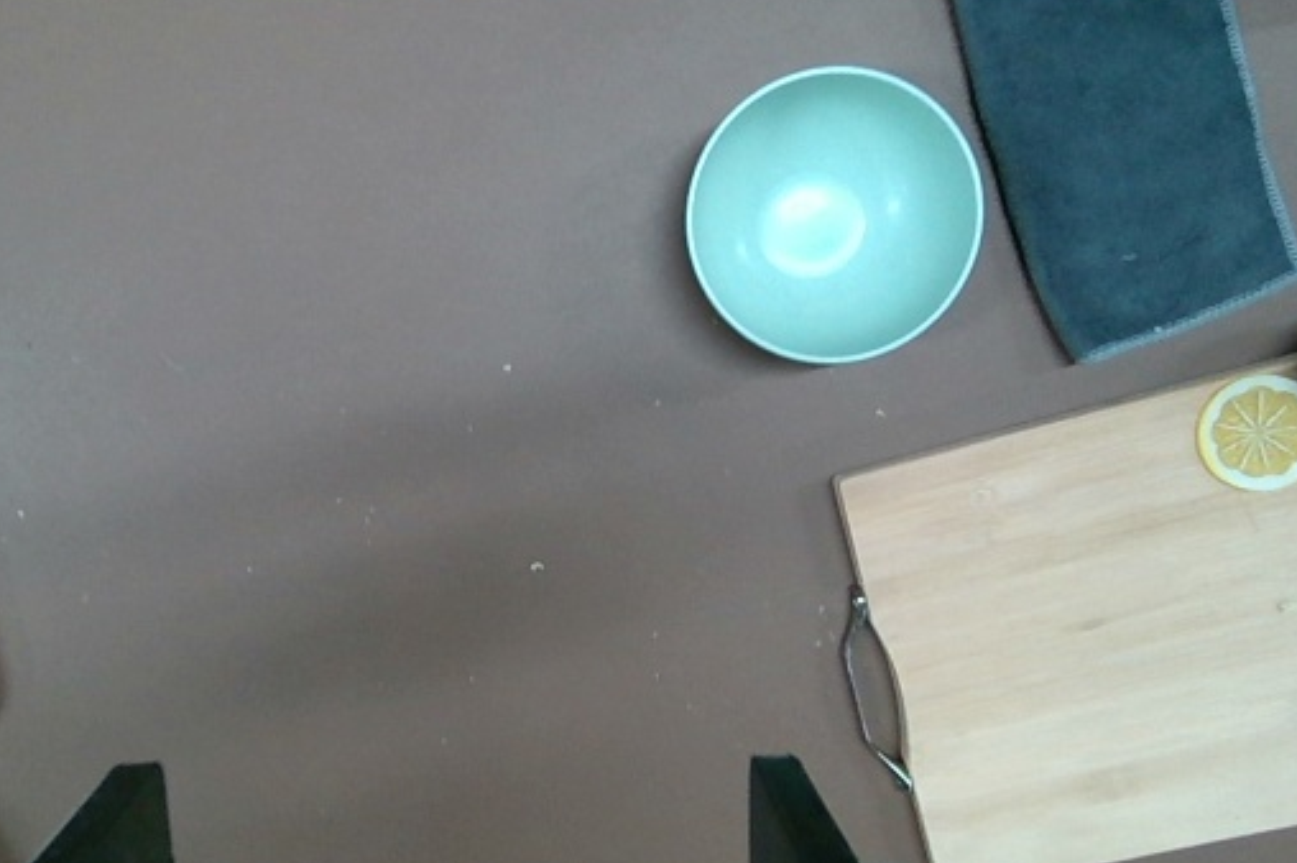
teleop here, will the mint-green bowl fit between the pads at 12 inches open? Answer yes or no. Yes
